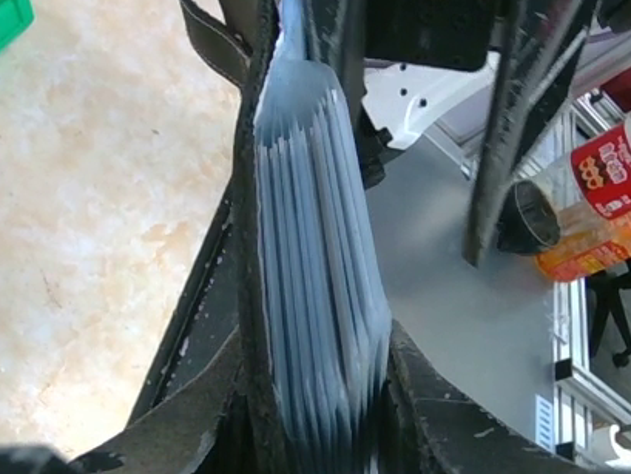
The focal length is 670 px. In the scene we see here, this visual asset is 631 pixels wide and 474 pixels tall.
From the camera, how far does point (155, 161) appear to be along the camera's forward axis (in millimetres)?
613

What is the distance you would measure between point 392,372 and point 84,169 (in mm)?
501

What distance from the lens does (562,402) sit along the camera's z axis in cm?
88.3

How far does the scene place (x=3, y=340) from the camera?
0.461m

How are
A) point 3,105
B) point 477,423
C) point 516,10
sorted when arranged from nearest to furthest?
point 477,423 → point 516,10 → point 3,105

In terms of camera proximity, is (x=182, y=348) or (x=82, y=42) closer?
(x=182, y=348)

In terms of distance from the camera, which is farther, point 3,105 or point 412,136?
point 412,136

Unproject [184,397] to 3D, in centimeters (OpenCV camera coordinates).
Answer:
(-1.9, 2.4, 9.7)

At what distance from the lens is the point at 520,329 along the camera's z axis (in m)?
0.892

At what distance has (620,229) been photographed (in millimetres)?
877

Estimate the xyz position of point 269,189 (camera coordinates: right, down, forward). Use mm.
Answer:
(-7, -7, 105)

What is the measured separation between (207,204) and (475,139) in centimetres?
49.6

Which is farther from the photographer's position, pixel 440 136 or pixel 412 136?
pixel 440 136

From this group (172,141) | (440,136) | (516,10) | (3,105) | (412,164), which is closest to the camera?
(516,10)

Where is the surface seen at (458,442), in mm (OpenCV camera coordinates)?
(17, 25, 80)

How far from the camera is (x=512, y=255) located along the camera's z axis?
0.962 m

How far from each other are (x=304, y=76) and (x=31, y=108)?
0.499 metres

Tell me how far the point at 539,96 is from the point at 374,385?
9.4 centimetres

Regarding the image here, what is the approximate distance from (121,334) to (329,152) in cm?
44.7

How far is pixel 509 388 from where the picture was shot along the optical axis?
0.820 meters

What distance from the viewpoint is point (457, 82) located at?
1.868 ft

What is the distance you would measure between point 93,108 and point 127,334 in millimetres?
207

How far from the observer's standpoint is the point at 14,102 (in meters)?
0.544
